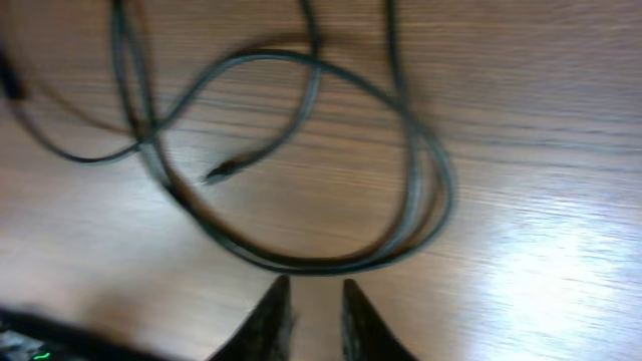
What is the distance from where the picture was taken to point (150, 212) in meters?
0.29

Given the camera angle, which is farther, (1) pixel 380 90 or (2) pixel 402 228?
(2) pixel 402 228

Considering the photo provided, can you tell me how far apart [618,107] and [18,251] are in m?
0.58

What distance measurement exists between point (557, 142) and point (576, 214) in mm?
45

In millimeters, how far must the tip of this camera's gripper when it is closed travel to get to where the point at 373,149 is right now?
120

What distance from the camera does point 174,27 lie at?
201 mm

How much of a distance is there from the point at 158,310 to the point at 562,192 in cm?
38.9

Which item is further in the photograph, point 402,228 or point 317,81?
point 402,228

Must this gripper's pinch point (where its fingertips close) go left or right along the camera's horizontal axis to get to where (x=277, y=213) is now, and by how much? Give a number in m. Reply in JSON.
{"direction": "left", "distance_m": 0.030}

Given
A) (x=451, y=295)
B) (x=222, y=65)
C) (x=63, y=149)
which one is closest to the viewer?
(x=222, y=65)

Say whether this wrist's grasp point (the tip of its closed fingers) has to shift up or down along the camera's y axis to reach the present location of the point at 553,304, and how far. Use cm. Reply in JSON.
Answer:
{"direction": "down", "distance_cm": 4.6}

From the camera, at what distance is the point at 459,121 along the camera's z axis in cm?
17.5

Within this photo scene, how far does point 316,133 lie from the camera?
0.20 metres

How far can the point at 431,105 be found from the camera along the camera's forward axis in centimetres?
17.6

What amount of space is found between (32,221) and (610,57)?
0.51 m

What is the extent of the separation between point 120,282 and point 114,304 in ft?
0.17

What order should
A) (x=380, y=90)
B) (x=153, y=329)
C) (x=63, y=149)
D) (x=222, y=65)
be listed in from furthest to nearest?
(x=153, y=329) > (x=63, y=149) > (x=222, y=65) > (x=380, y=90)

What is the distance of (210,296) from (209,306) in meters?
0.02

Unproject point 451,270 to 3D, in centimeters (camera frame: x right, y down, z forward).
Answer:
(9.1, 6.2, 22.0)

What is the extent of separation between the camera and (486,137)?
0.17m

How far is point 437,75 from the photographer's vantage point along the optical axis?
0.17 meters

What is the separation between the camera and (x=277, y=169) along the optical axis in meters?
0.23

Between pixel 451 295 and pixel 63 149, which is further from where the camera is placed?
pixel 63 149

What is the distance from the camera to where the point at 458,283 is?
22.3 cm

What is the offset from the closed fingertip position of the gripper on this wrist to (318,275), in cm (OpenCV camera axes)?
(0.0, 4.2, 16.5)

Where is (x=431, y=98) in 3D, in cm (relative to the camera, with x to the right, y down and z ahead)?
(6.1, -4.3, 17.4)

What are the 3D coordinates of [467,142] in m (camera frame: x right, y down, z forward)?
(0.083, -0.020, 0.179)
